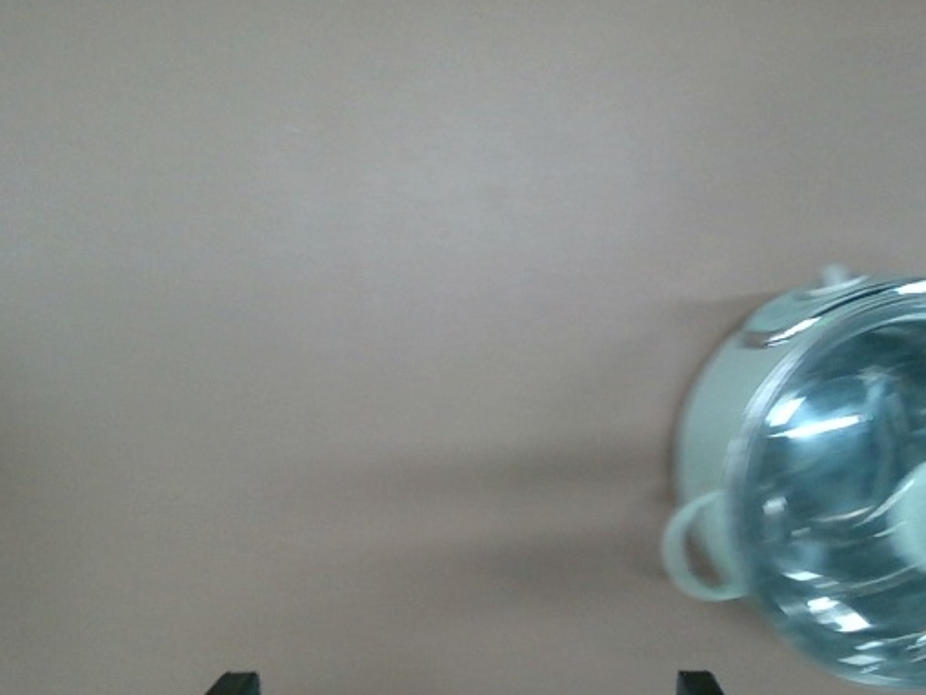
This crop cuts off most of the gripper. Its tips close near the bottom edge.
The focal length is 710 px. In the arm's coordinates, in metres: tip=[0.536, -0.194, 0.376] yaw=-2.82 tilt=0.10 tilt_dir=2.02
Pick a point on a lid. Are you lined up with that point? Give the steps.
Lid: at (870, 559)
Going straight down, the gripper lands at: (494, 408)
Error right in the picture ≈ 0.268 m
Error up in the picture ≈ -0.106 m
Picture right, in the arm's axes = (cos(yaw), sin(yaw)) = (cos(-2.82), sin(-2.82)) = (-0.949, -0.316)
Picture up, in the arm's axes = (-sin(yaw), cos(yaw)) = (0.316, -0.949)
Move = error right * picture right + error up * picture up = 0.268 * (-0.949, -0.316) + (-0.106) * (0.316, -0.949) = (-0.288, 0.016) m
Goal = tip + move = (0.536, -0.194) + (-0.288, 0.016) = (0.248, -0.178) m
Length of the move = sqrt((-0.288)^2 + 0.016^2) = 0.288 m
Lined up (within 0.02 m)? 0.288 >= 0.02, so no
